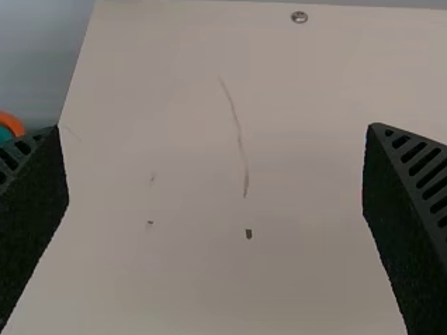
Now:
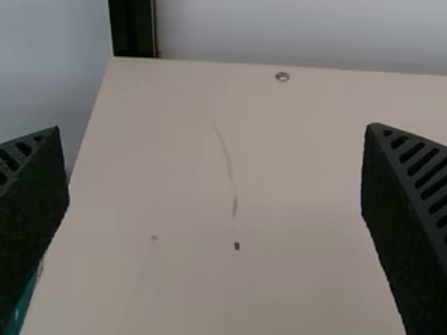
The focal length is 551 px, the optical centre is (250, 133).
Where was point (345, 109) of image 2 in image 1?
[372, 56]
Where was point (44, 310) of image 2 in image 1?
[22, 318]
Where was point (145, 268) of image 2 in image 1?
[141, 261]
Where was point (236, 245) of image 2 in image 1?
[248, 233]
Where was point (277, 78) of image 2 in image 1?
[293, 18]
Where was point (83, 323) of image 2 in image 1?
[69, 333]
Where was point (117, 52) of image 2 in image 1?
out of view
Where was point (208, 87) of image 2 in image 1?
[212, 33]
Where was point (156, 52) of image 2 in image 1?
out of view
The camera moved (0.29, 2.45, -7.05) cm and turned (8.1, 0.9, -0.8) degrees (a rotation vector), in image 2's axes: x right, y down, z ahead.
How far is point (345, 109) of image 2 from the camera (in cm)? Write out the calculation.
Same point in image 1: (372, 56)
Lens distortion: small
Without the rotation = (372, 56) rotated by (-8.1, -0.9, 0.8) degrees = (362, 136)
Disparity in y = 136 - 109 = 27 px
Pixels from centre = 136 - 133 = 3 px
Depth = (focal length · move down - pixels from centre · move ahead) / disparity = (551 · 2.45 - 3 · (-7.05)) / 27 = (1349.95 - (-21.15)) / 27 = 1371.1 / 27 = 50.8 cm
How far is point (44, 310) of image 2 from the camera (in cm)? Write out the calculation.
Same point in image 1: (22, 318)
Lens distortion: small
Without the rotation = (22, 318) rotated by (-8.1, -0.9, 0.8) degrees = (-6, 408)
Disparity in y = 408 - 310 = 98 px
Pixels from centre = 408 - 133 = 275 px
Depth = (focal length · move down - pixels from centre · move ahead) / disparity = (551 · 2.45 - 275 · (-7.05)) / 98 = (1349.95 - (-1938.75)) / 98 = 3288.7 / 98 = 33.6 cm
